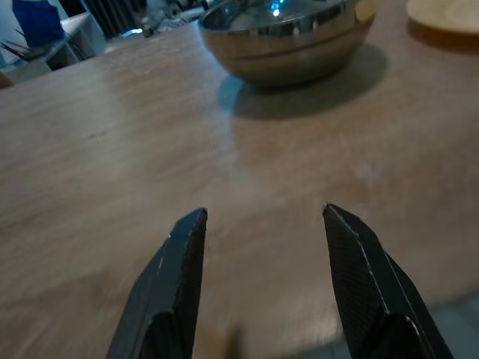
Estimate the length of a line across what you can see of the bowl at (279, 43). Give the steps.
Physical size ≈ 13.4 cm
Edges: (204, 43), (362, 43)
Apparent size = 362 - 204 = 158 px
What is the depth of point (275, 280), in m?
0.150
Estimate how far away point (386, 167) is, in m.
0.187
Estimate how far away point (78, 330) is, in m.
0.162
